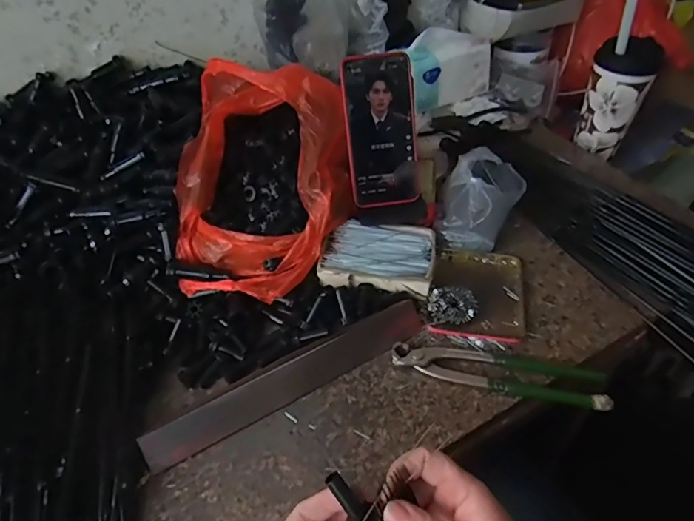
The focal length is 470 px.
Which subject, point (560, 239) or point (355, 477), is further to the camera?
point (560, 239)

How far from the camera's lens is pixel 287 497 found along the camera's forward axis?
1.293 ft

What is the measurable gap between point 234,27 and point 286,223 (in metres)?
0.420

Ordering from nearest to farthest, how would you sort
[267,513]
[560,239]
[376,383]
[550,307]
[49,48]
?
[267,513] < [376,383] < [550,307] < [560,239] < [49,48]

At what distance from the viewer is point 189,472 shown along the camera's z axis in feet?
1.355

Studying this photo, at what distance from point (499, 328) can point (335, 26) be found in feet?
1.619

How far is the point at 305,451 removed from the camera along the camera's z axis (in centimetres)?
42.0

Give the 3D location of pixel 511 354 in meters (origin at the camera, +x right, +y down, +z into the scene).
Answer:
(0.167, 0.096, 0.477)

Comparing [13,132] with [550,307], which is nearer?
[550,307]

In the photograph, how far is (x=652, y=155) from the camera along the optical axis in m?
0.780

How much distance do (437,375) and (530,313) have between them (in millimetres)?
133

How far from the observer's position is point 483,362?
1.521 ft

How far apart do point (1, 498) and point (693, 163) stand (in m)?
1.201

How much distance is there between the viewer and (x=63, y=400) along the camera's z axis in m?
0.425

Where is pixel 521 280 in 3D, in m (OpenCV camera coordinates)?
(0.200, 0.023, 0.541)

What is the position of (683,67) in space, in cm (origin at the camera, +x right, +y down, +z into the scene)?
(52.8, -30.3, 73.9)

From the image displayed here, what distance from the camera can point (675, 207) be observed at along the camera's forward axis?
603 millimetres

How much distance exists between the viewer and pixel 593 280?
1.747ft

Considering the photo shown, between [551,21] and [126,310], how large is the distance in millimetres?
783

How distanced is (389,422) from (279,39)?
55.8cm

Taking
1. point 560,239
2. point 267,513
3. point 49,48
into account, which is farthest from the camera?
point 49,48

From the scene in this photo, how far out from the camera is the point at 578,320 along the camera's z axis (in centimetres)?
49.8

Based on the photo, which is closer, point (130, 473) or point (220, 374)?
point (130, 473)
